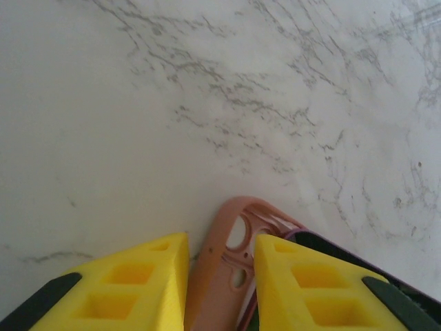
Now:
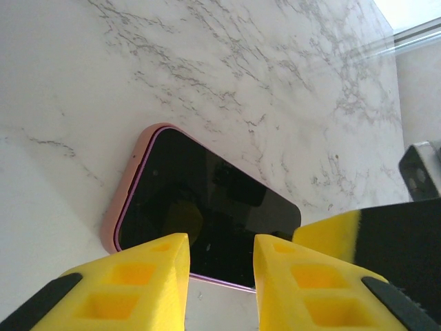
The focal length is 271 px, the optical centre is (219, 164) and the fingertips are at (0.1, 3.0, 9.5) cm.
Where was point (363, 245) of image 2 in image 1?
out of view
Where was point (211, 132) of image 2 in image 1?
[281, 173]
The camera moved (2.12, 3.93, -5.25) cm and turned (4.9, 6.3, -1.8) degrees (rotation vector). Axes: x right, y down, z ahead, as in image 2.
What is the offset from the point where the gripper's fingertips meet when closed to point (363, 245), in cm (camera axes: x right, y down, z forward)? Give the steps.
In image 1: out of view, so can't triangulate
Depth by eye: about 11.0 cm
Right of the camera = (x - centre x) * depth / focal length = (363 - 219) * 11.0 / 271 = 5.8 cm
Down from the camera = (y - centre y) * depth / focal length = (245 - 164) * 11.0 / 271 = 3.3 cm
From the fingertips = (right, down, depth) - fingertips = (5.8, 3.3, 11.0) - (0.1, 3.0, 9.5) = (5.7, 0.3, 1.5) cm
Would the fingertips close on that exact spot? no
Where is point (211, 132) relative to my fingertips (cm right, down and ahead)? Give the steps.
In image 1: (281, 173)
Lens distortion: small
Without the rotation = (281, 173) rotated by (-4.9, -6.3, 1.8) degrees = (250, 197)
Parallax in y = 197 - 132 = 65 px
Pixels from centre = 197 - 164 = 33 px
Depth = (focal length * move down - pixels from centre * move ahead) / parallax = (271 * 3.93 - 33 * (-5.25)) / 65 = (1065.03 - (-173.25)) / 65 = 1238.28 / 65 = 19.1 cm
Right of the camera = (x - centre x) * depth / focal length = (211 - 219) * 19.1 / 271 = -0.6 cm
Down from the camera = (y - centre y) * depth / focal length = (132 - 164) * 19.1 / 271 = -2.3 cm
From the fingertips = (right, down, depth) - fingertips = (-0.6, -2.3, 19.1) - (0.1, 3.0, 9.5) = (-0.7, -5.3, 9.6) cm
Would the fingertips close on that exact spot? no
